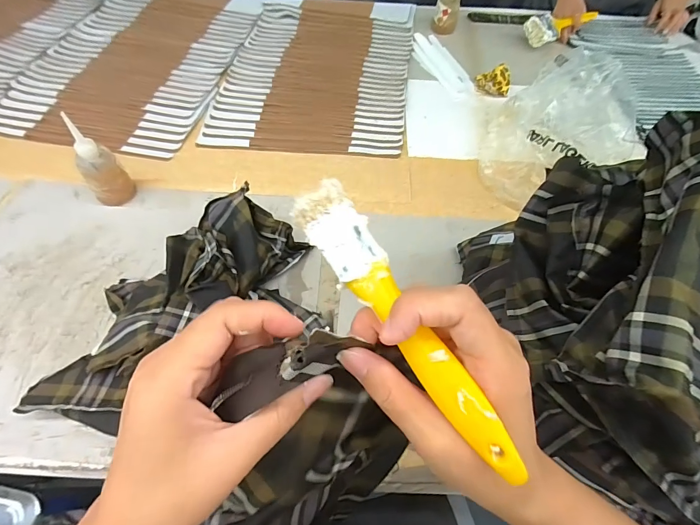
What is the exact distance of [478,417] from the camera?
15.8 cm

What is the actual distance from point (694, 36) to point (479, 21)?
0.56m

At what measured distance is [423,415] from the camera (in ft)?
0.55

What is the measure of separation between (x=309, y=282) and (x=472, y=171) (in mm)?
404

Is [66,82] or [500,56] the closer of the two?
[66,82]

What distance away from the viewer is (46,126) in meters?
0.75

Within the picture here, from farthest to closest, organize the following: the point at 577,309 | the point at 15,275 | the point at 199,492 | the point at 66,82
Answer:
the point at 66,82 > the point at 15,275 > the point at 577,309 > the point at 199,492

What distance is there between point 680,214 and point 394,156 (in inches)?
21.61

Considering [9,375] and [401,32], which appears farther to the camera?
[401,32]

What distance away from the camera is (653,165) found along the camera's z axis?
335 mm

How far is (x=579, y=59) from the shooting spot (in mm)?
684

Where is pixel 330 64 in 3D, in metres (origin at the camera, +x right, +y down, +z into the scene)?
(-0.048, -0.487, 0.907)

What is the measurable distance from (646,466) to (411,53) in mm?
969

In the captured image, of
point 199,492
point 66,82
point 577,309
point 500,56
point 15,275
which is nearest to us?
point 199,492

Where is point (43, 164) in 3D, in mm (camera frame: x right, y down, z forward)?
(-584, -188, 704)

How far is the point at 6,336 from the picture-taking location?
515mm

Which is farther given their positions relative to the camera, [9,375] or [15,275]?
[15,275]

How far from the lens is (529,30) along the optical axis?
36.99 inches

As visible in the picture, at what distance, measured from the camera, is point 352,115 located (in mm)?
816

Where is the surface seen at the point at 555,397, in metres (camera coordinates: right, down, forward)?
(0.200, 0.132, 0.360)

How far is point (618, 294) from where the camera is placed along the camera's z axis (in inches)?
11.98

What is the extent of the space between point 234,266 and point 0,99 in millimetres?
739

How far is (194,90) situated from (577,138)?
793 millimetres
